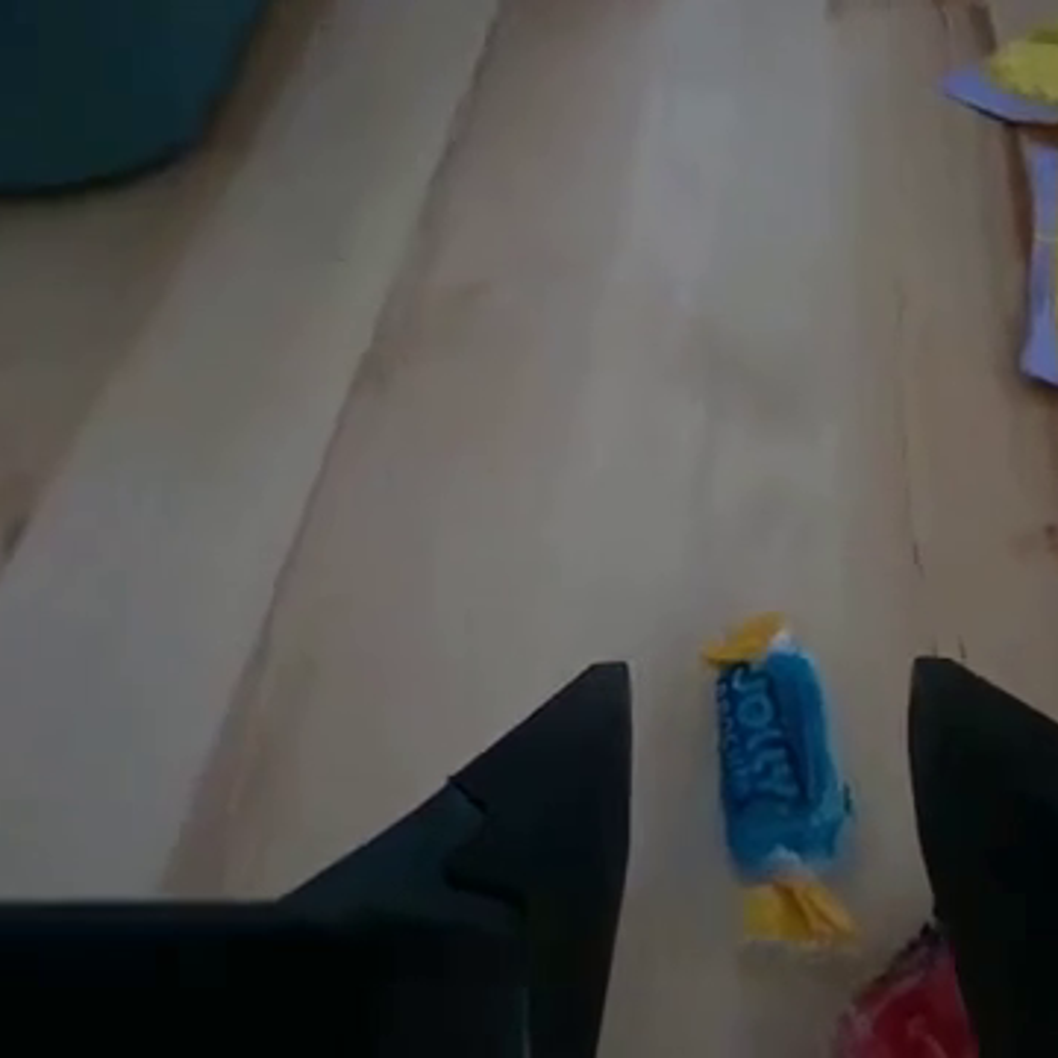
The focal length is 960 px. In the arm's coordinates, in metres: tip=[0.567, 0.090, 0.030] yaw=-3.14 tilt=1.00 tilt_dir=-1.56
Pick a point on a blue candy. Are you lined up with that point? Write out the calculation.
Blue candy: at (771, 771)
Spot straight below the gripper: (737, 777)
Gap right in the image ~ 0.004 m
Gap up in the image ~ 0.001 m
Image right, in the arm's axes = (cos(yaw), sin(yaw)) = (cos(-3.14), sin(-3.14)) = (-1.000, -0.002)
Image up, in the arm's axes = (-sin(yaw), cos(yaw)) = (0.002, -1.000)
Move = gap right * image right + gap up * image up = 0.004 * (-1.000, -0.002) + 0.001 * (0.002, -1.000) = (-0.004, -0.001) m
Goal = tip + move = (0.567, 0.090) + (-0.004, -0.001) = (0.563, 0.089) m
Distance to move = sqrt((-0.004)**2 + (-0.001)**2) = 0.004 m
Lined up (within 0.02 m)? 0.004 < 0.02, so yes
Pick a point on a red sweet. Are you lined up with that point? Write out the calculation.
Red sweet: at (921, 1009)
Spot straight below the gripper: (737, 777)
Gap right in the image ~ 0.021 m
Gap up in the image ~ -0.028 m
Image right, in the arm's axes = (cos(yaw), sin(yaw)) = (cos(-3.14), sin(-3.14)) = (-1.000, -0.002)
Image up, in the arm's axes = (-sin(yaw), cos(yaw)) = (0.002, -1.000)
Move = gap right * image right + gap up * image up = 0.021 * (-1.000, -0.002) + (-0.028) * (0.002, -1.000) = (-0.021, 0.028) m
Goal = tip + move = (0.567, 0.090) + (-0.021, 0.028) = (0.546, 0.118) m
Distance to move = sqrt((-0.021)**2 + 0.028**2) = 0.035 m
Lined up (within 0.02 m)? 0.035 >= 0.02, so no
